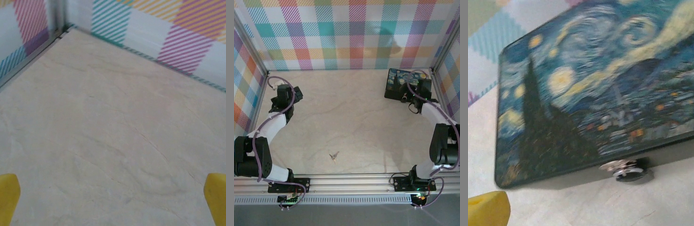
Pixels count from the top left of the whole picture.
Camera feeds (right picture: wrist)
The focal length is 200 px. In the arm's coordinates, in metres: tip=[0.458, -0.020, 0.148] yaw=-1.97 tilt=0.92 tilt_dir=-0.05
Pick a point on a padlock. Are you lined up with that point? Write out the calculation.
Padlock: pixel (626, 170)
Going straight down, the gripper lands at: (656, 203)
Gap right in the image ~ -0.013 m
Gap up in the image ~ 0.025 m
Image right, in the arm's axes = (cos(yaw), sin(yaw)) = (cos(-1.97), sin(-1.97)) = (-0.389, -0.921)
Image up, in the arm's axes = (-sin(yaw), cos(yaw)) = (0.921, -0.389)
Move = gap right * image right + gap up * image up = -0.013 * (-0.389, -0.921) + 0.025 * (0.921, -0.389) = (0.028, 0.002) m
Target = tip + move = (0.458, -0.020) + (0.028, 0.002) = (0.486, -0.018) m
Length of the move = sqrt(0.028**2 + 0.002**2) = 0.028 m
Lined up (within 0.02 m)? 0.028 >= 0.02, so no
